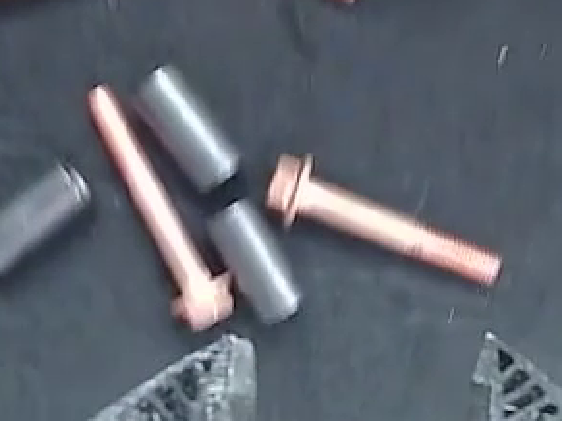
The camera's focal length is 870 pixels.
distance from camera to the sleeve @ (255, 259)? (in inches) 10.2
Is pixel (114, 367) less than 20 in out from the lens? yes
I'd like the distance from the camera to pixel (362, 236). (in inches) 10.5
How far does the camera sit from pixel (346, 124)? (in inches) 10.7
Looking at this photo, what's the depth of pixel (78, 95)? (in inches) 10.7
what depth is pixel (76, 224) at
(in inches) 10.7
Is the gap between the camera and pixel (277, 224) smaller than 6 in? no
